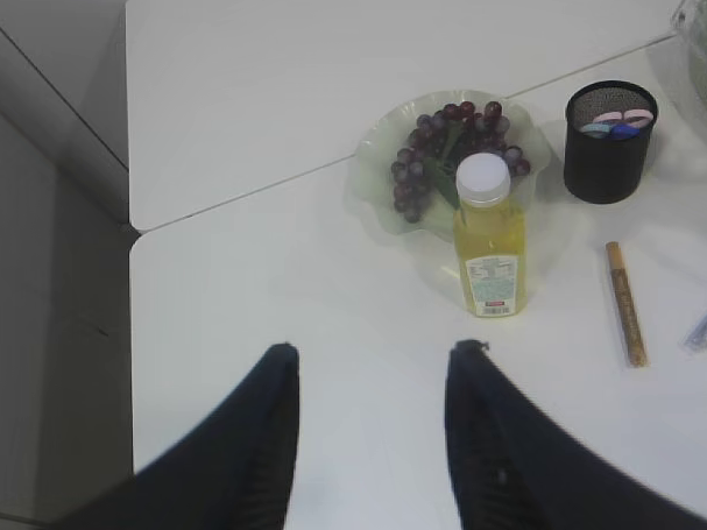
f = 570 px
**What's the lateral misalignment of the bottle at (490, 221) relative to the jaws?
A: left: 10.0 cm
B: right: 10.0 cm**
B

**What is the remaining forward travel for the fingers to reach the bottle at (490, 221)?
A: 20.0 cm
B: 32.9 cm
C: 54.2 cm
D: 12.1 cm**
B

